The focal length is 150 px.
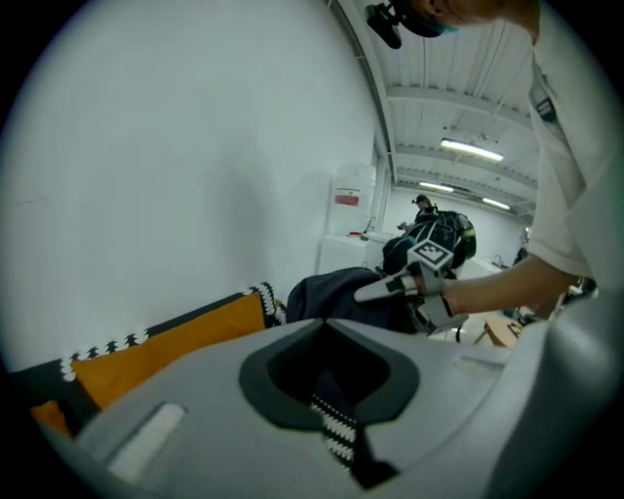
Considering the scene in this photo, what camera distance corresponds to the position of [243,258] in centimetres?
54.6

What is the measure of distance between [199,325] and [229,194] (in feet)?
1.373

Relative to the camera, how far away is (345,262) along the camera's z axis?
3.052 ft

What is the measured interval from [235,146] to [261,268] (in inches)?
19.58

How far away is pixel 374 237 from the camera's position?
5.838ft

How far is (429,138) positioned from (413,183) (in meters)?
2.781

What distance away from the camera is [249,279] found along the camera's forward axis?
58.8 cm

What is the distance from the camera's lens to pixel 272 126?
49.6 centimetres

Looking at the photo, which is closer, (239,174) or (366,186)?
(239,174)

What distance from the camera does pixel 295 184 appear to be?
716 mm

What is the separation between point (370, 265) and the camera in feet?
6.064

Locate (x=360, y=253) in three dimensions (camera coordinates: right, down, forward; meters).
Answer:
(0.273, 0.038, 0.883)

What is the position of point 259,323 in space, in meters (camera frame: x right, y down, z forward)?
(-0.199, 0.268, 0.470)

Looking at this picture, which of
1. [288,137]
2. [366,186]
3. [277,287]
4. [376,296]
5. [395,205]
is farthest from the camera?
[395,205]

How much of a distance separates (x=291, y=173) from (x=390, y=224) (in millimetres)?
5371

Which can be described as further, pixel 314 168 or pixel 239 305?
pixel 314 168

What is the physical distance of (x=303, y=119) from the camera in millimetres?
625

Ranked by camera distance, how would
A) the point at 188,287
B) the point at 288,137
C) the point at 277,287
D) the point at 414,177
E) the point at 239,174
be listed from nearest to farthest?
the point at 188,287 < the point at 239,174 < the point at 288,137 < the point at 277,287 < the point at 414,177

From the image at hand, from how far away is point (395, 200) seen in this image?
507.3 centimetres

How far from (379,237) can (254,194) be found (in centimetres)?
162.1

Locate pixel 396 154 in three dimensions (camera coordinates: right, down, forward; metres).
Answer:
(2.028, -2.362, 3.078)

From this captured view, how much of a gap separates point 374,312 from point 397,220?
573.9cm

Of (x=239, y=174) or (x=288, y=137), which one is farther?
(x=288, y=137)
